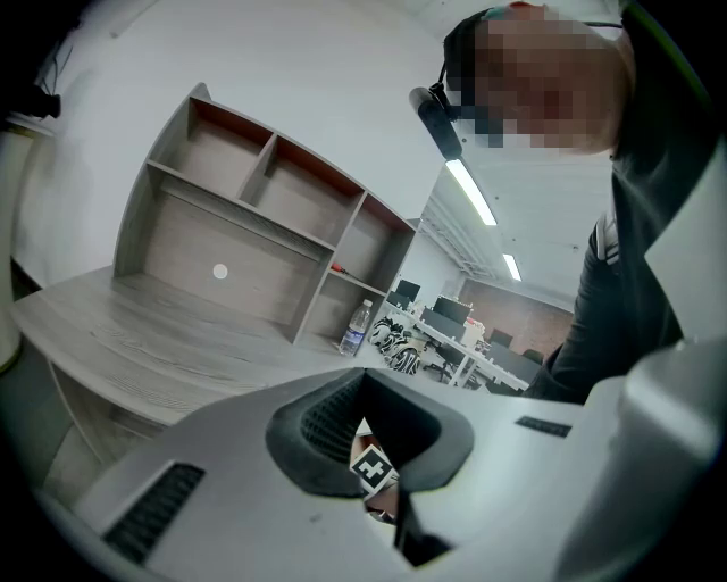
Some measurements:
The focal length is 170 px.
Judging by eye, pixel column 434, row 239 is 13.2 ft from the camera.
When pixel column 409, row 294 and pixel column 403, row 133 are compared by distance to the camera, the closer is pixel column 403, row 133.
Pixel column 502, row 249 appears at a camera distance of 9.9 ft.
The estimated distance from pixel column 456, row 362 to pixel column 482, row 285 is 10.3 ft.
Comparing pixel column 456, row 362 with pixel column 253, row 299, the nearer to the camera is pixel column 253, row 299.
The 3D distance between pixel column 253, row 299 and pixel column 434, row 239 comes to 14.1 ft.
In camera coordinates, pixel column 482, row 285 has a depth of 14.7 ft.
The Euclidean distance from pixel column 409, row 294 to pixel column 403, row 133 measures 10.0 ft.
